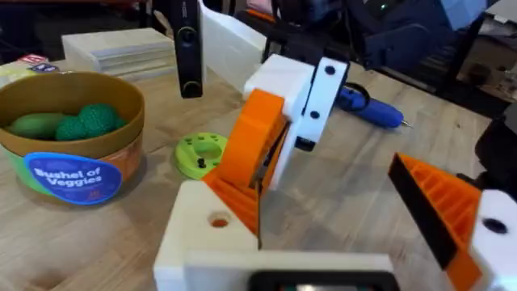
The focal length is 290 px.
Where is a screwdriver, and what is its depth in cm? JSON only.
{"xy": [376, 111], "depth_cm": 60.4}
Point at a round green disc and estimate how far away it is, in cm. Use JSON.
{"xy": [199, 148], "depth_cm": 42.0}
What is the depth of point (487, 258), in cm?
10.1
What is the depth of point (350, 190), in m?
0.44
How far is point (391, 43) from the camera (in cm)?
27.3
